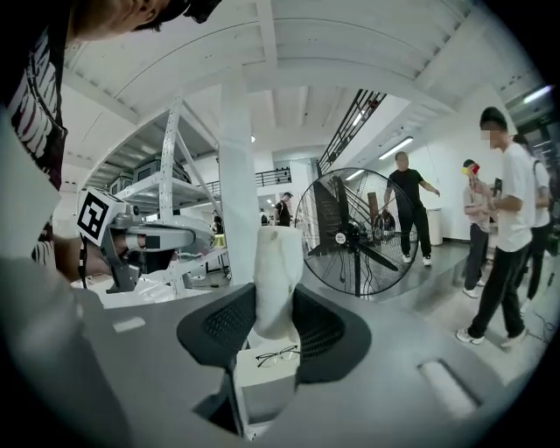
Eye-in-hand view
The surface at (338, 195) or the surface at (285, 123): which one is nearer the camera?

The surface at (338, 195)

Depth to the surface at (346, 159), please. Report lengths in m.

3.42 meters

How far away does the surface at (364, 290) sit from the point where this was shot in m?

0.69 meters

Which of these is closer to the viewer: the surface at (281, 101) or the surface at (176, 131)?

The surface at (176, 131)

